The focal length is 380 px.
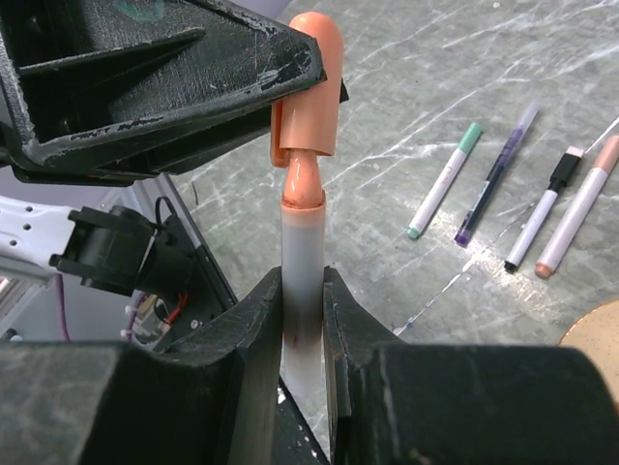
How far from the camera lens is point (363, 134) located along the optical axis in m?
0.43

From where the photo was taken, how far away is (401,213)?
0.37m

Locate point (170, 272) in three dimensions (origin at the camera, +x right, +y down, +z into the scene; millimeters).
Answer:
(-173, 50, 449)

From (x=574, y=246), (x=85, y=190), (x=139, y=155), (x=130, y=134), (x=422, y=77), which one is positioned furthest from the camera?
(x=85, y=190)

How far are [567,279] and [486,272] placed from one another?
0.06m

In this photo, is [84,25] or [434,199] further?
[434,199]

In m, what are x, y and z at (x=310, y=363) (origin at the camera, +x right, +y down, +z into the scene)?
(-0.002, 0.049, 0.138)

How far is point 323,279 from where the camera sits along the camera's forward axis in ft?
0.42

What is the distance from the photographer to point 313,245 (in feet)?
0.39

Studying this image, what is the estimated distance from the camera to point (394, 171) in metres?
0.39

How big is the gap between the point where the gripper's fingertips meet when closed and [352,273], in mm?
231

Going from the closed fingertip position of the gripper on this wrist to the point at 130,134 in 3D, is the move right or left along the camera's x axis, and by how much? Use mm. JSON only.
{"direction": "left", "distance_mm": 45}

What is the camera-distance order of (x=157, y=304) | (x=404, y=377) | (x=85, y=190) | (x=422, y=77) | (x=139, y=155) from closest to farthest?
(x=404, y=377)
(x=139, y=155)
(x=422, y=77)
(x=157, y=304)
(x=85, y=190)

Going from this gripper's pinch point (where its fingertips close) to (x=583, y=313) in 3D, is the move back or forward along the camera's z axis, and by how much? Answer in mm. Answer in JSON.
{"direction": "forward", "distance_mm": 119}

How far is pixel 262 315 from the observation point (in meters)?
0.09

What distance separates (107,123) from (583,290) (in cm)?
31.2

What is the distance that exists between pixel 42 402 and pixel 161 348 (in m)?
0.48

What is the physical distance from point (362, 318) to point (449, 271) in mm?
257

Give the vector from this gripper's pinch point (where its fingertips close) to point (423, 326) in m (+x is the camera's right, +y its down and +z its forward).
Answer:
(0.096, 0.063, 0.173)

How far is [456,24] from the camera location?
1.382ft

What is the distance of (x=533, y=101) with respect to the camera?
0.33 m

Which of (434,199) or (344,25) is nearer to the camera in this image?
(434,199)

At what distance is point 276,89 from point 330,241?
0.31m

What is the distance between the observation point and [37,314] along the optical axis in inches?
25.91

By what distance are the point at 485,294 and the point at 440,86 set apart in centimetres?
22.5

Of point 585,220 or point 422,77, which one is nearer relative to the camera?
point 585,220

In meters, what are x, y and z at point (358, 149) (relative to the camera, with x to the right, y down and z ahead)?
(0.047, -0.091, 0.428)
